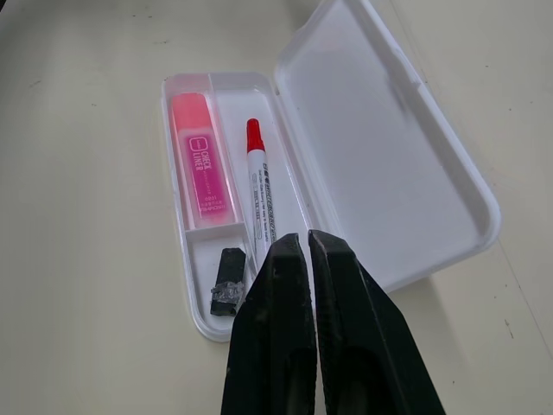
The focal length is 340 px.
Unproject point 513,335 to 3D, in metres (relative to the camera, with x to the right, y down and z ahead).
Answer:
(0.160, 0.082, 0.217)

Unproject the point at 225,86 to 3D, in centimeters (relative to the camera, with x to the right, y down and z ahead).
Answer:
(-3.8, -10.1, 27.5)

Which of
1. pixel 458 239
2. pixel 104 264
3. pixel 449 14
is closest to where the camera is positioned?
pixel 458 239

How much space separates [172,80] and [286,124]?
0.097 meters

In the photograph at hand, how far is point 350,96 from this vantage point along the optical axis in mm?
213

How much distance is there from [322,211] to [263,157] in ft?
0.192

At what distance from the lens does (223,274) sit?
0.199m

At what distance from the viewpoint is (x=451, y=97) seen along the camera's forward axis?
1.038 ft

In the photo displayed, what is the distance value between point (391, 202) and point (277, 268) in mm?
127

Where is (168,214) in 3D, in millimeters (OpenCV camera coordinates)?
(-66, 3, 217)

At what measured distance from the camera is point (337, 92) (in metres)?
0.223

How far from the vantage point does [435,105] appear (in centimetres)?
16.8

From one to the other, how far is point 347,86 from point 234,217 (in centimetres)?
11.2

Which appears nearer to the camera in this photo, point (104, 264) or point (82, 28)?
point (104, 264)

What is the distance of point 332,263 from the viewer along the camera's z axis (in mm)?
77

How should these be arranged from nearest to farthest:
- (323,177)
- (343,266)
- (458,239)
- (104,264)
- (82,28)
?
(343,266) → (458,239) → (104,264) → (323,177) → (82,28)

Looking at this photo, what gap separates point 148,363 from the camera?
176 mm

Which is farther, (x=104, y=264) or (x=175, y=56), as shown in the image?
(x=175, y=56)

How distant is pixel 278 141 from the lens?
0.256 m

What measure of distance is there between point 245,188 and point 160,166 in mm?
61

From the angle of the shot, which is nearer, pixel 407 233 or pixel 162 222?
pixel 407 233

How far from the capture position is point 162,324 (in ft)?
0.609

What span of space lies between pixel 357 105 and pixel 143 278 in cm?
16.7
